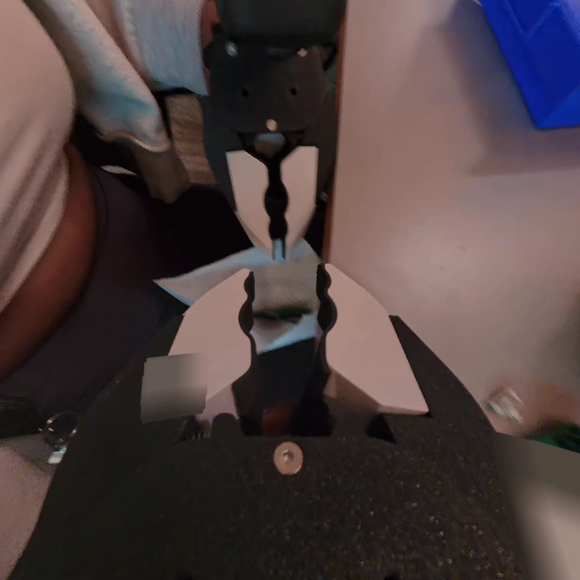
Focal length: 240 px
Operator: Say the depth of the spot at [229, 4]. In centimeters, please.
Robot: 8.1
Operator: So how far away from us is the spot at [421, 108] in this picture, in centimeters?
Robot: 20.0
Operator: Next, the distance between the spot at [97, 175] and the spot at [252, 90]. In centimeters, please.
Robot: 18.4
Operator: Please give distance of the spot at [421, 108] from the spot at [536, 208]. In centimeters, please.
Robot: 11.8
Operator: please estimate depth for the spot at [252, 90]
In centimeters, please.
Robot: 15.2
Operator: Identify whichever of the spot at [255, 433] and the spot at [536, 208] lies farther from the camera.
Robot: spot at [536, 208]
